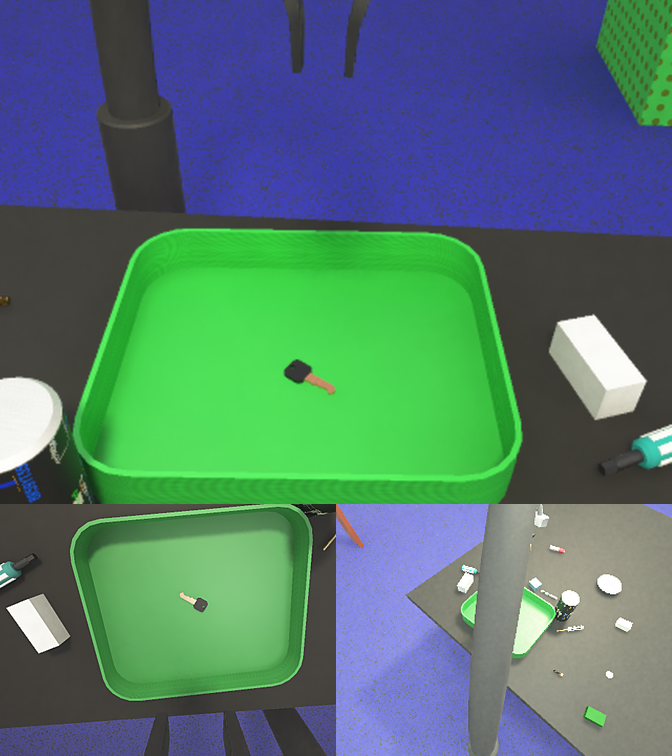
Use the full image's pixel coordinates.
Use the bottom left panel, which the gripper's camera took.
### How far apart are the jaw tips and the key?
0.265 metres.

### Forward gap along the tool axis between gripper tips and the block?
0.229 metres.

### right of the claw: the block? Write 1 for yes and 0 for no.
0

